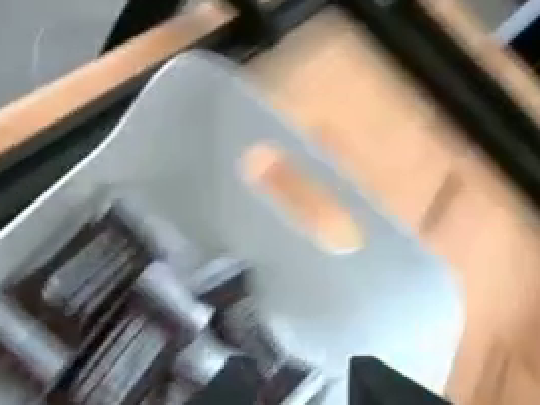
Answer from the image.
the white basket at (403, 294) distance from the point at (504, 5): 3.357 meters
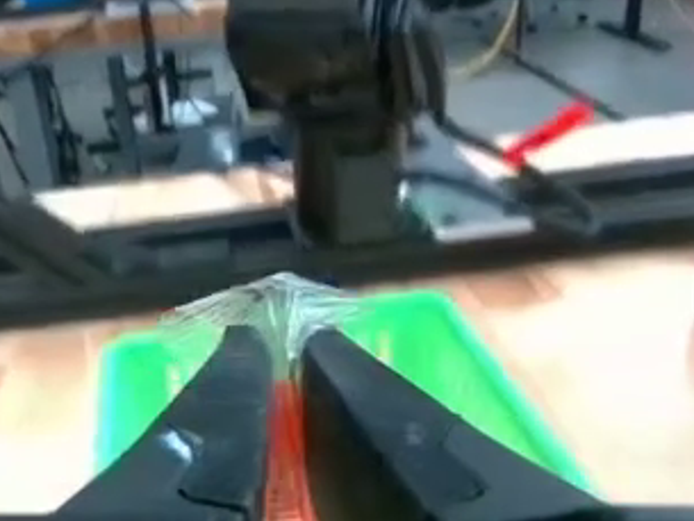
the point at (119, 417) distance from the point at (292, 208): 0.194 meters
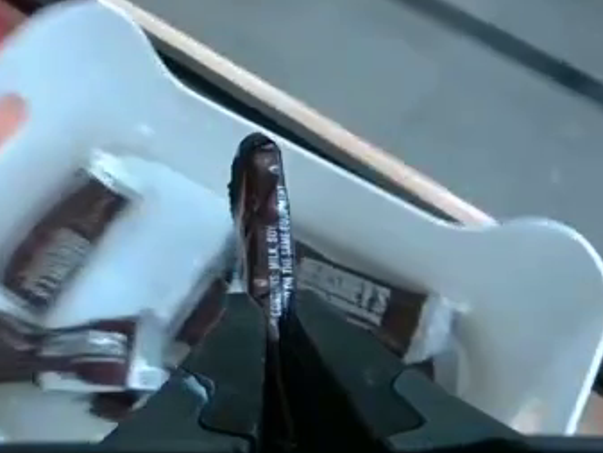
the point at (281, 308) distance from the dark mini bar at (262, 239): 0.016 meters
